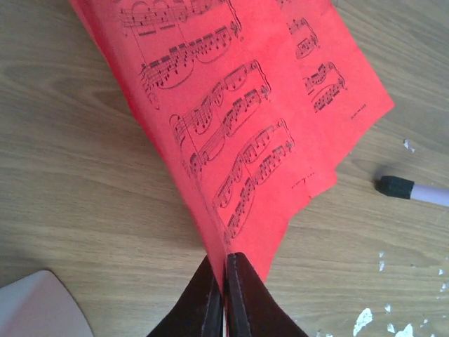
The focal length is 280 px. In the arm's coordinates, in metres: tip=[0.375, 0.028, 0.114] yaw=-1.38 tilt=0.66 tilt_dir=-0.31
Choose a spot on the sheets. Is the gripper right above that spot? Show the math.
Sheets: pixel (231, 105)
Where the gripper would land: (173, 238)
Gap right in the picture ≈ 0.040 m
Gap up in the picture ≈ 0.096 m
Picture right, in the arm's axes = (cos(yaw), sin(yaw)) = (cos(-1.38), sin(-1.38)) = (0.190, -0.982)
Picture up, in the arm's axes = (-sin(yaw), cos(yaw)) = (0.982, 0.190)
Move = gap right × picture right + gap up × picture up = 0.040 × (0.190, -0.982) + 0.096 × (0.982, 0.190) = (0.102, -0.021) m
New position = tip + move = (0.375, 0.028) + (0.102, -0.021) = (0.477, 0.007) m
Distance to move = √(0.102² + (-0.021)²) = 0.104 m
Lined up (within 0.02 m)? 0.104 ≥ 0.02, so no
